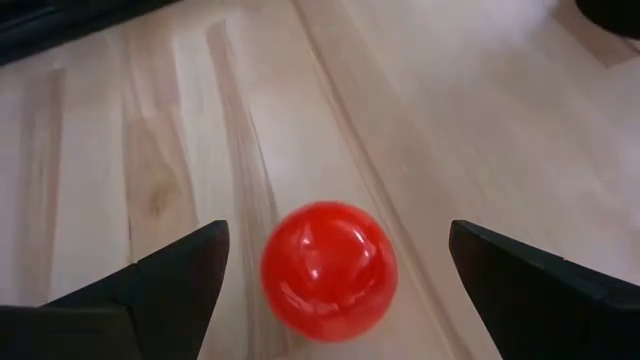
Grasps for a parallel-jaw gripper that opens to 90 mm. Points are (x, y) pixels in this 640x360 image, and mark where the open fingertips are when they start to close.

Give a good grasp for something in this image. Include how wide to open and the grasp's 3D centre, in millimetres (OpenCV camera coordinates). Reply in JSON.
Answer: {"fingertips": [[264, 336], [397, 224]], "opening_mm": 74, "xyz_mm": [7, 43, 142]}

